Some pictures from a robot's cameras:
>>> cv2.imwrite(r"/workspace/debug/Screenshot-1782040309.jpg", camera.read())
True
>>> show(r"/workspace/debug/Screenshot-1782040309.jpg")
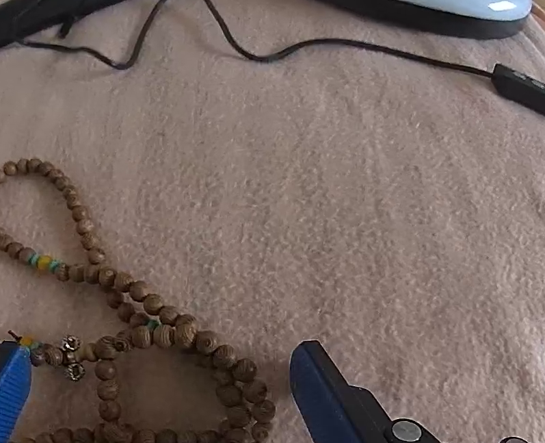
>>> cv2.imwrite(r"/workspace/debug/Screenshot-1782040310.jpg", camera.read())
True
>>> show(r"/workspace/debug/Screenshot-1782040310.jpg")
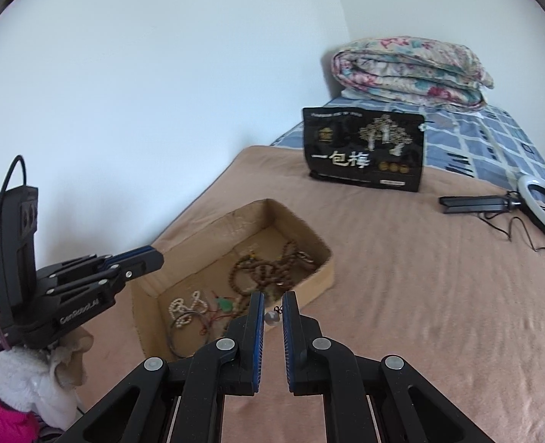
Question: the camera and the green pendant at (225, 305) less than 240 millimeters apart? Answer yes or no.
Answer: no

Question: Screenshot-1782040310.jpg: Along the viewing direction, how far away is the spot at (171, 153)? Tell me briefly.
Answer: The camera is 480 millimeters from the spot at (171, 153).

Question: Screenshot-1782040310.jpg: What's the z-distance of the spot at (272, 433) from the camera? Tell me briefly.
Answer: Roughly 175 millimeters from the viewpoint.

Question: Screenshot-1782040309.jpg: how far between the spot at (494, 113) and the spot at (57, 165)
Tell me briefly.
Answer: Straight line: 216 millimeters.

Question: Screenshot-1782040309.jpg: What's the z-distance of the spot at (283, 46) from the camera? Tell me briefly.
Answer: 210 millimeters, roughly.

